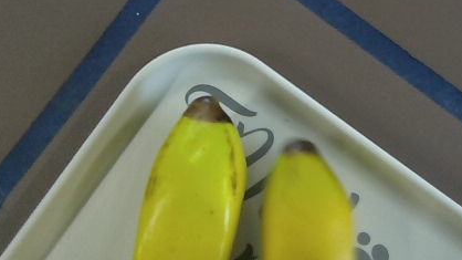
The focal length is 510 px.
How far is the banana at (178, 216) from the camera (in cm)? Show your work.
True span ~ 3.1 cm
Endpoints: (142, 209), (236, 228)
Span in pixels = sqrt((236 - 142)**2 + (228 - 209)**2) = 96 px
Depth = focal length * true span / span in pixels = 510 * 3.1 / 96 = 16.5 cm
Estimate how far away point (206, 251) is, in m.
0.158
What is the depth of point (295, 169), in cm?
16.2
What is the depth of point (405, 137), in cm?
20.1
